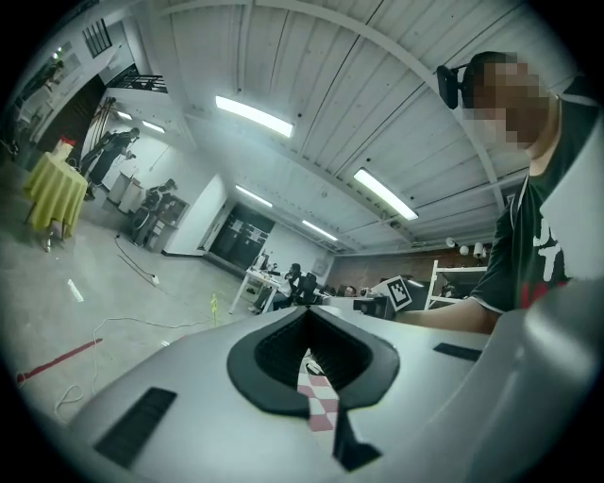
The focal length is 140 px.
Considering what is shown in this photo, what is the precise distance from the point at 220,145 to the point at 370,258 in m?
5.028

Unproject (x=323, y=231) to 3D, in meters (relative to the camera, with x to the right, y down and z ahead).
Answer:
(0.553, -0.244, 4.126)

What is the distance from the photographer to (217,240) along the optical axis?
13.799 feet

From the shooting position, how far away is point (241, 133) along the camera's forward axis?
1813 millimetres

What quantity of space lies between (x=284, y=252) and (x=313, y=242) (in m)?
1.026

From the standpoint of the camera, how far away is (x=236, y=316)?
1.950 metres

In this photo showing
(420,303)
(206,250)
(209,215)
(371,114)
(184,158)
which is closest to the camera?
(371,114)

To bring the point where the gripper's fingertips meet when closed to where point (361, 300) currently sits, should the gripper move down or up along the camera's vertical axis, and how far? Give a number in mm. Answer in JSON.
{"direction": "down", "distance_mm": 57}

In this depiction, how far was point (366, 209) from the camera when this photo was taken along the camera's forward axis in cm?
254.4

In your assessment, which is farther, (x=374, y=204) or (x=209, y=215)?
(x=209, y=215)

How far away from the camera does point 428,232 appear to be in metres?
2.453

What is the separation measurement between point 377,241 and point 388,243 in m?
0.310

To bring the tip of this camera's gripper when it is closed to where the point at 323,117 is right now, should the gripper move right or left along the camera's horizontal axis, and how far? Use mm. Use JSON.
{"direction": "right", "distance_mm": 230}

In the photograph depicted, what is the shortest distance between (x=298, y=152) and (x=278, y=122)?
86.8 centimetres

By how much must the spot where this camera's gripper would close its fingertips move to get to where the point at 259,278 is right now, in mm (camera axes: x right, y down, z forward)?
(-681, 526, 1916)

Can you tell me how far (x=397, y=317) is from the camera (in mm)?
227

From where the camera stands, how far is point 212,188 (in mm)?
3117

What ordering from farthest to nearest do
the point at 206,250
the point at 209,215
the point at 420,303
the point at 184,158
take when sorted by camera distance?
the point at 206,250 > the point at 209,215 > the point at 184,158 > the point at 420,303

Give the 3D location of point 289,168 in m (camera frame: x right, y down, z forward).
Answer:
(-0.305, -1.456, 2.707)

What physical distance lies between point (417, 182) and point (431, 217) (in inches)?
36.09

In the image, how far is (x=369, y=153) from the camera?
1663 millimetres

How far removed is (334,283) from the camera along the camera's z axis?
4.897 m

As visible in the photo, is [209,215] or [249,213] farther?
[249,213]

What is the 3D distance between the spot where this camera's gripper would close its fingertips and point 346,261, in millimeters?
5125

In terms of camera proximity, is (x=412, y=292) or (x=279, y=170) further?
(x=279, y=170)

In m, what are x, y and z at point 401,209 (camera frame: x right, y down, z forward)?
(1.425, -0.441, 1.833)

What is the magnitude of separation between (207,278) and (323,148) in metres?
3.458
